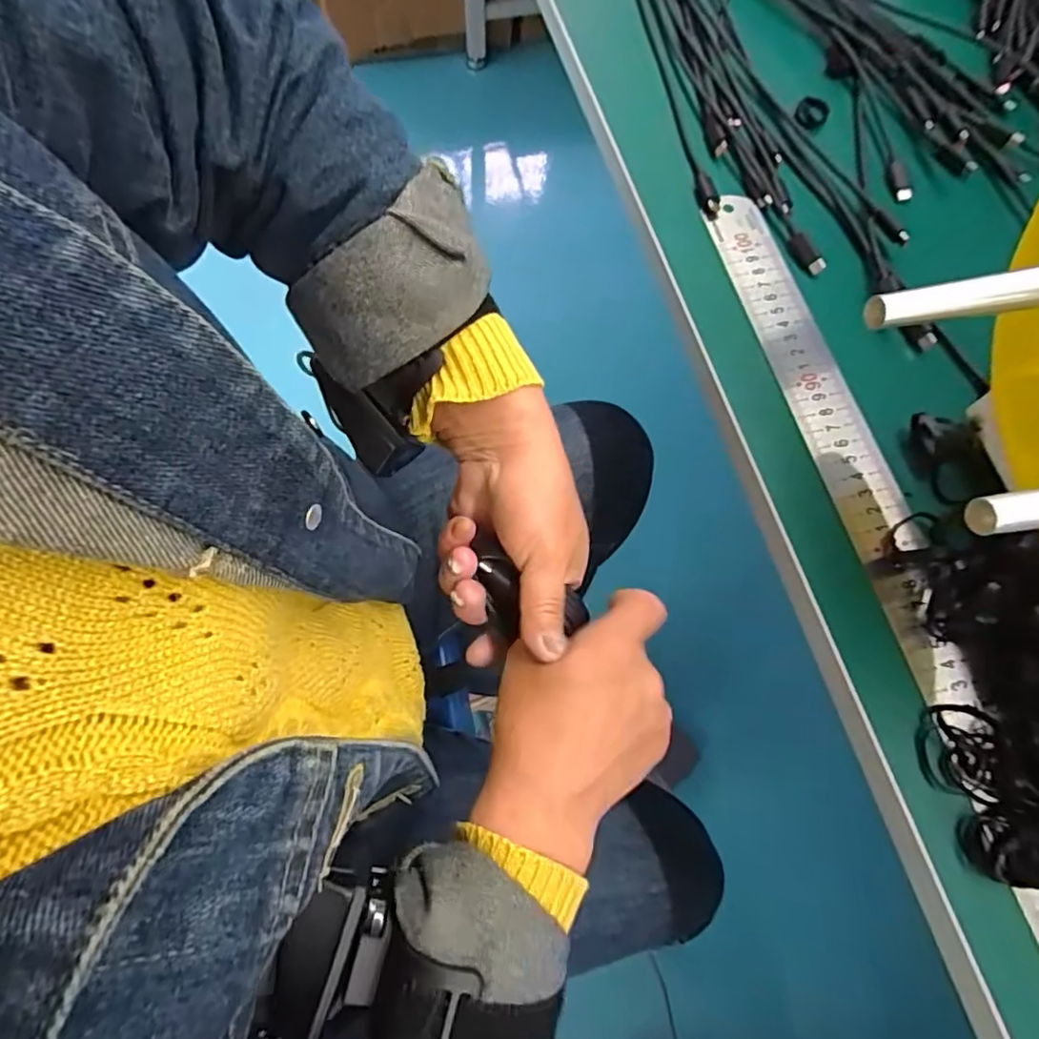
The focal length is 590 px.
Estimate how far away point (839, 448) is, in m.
0.322
